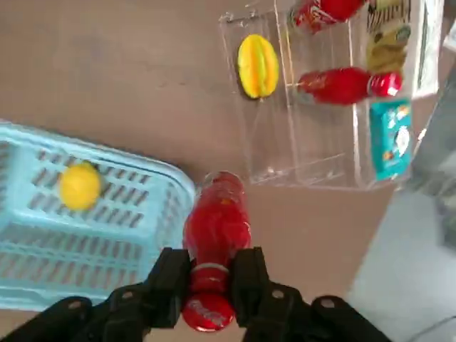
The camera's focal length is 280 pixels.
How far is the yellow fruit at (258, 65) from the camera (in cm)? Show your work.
Real span: about 10.3 cm
Endpoints: (254, 34), (262, 97)
Span in pixels = sqrt((262 - 254)^2 + (97 - 34)^2) = 64 px
Depth = focal length * real span / span in pixels = 280 * 10.3 / 64 = 45.1 cm
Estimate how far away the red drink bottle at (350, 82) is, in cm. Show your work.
Real span: about 4.5 cm
Endpoints: (350, 68), (350, 104)
Span in pixels = 104 - 68 = 36 px
Depth = focal length * real span / span in pixels = 280 * 4.5 / 36 = 35.0 cm
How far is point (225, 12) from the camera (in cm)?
48.0
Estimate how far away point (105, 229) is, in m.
0.533
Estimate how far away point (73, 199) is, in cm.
45.2
